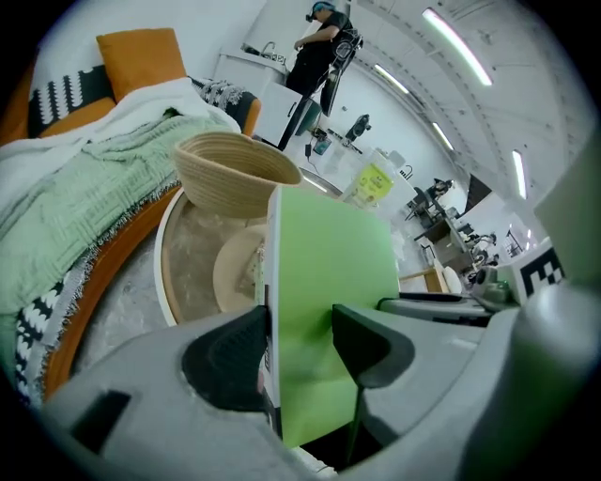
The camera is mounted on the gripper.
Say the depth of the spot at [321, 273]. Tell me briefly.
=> Somewhere near 109mm.
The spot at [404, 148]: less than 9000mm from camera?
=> Yes
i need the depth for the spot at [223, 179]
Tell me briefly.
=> Roughly 173mm from the viewpoint.
